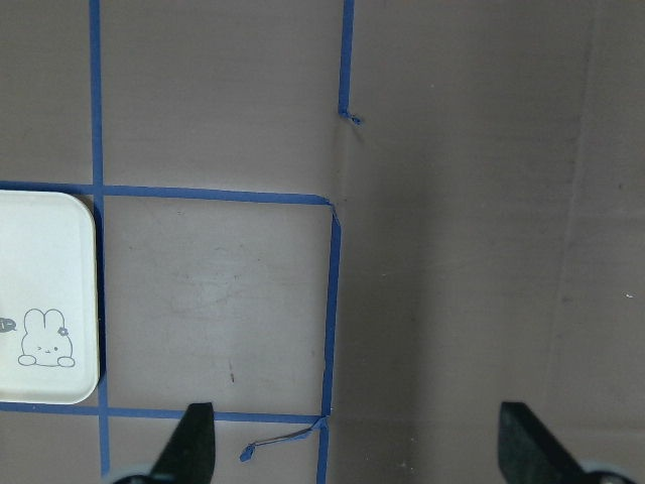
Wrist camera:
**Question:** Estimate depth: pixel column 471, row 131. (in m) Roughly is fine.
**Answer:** Approximately 0.46 m.

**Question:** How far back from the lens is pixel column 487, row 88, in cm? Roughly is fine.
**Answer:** Approximately 46 cm.

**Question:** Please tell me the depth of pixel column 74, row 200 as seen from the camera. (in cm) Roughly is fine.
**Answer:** Approximately 46 cm.

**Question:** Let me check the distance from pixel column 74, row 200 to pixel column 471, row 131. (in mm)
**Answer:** Approximately 398 mm.

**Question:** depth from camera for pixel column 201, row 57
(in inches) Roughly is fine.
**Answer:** Approximately 18 in.

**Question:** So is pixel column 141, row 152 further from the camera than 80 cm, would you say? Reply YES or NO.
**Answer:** NO.

